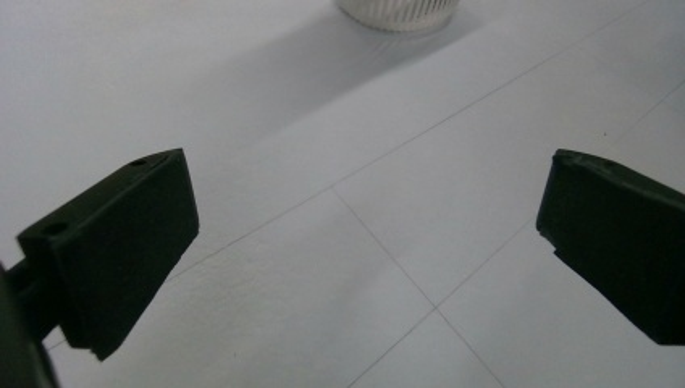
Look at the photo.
which is nearer, pixel [438, 152] or pixel [197, 261]
1. pixel [438, 152]
2. pixel [197, 261]
2
Which lies at the greater depth: pixel [412, 131] or pixel [626, 356]?
1. pixel [412, 131]
2. pixel [626, 356]
1
Pixel [39, 118] — depth?
1. 21.7 cm
2. 85.6 cm
3. 43.1 cm
1
Check whether the distance from the camera to pixel [54, 37] is below 10 cm.
1. No
2. Yes
1
Report the depth value at pixel [81, 34].
1. 12.6 cm
2. 26.3 cm
3. 6.0 cm
4. 2.9 cm
2
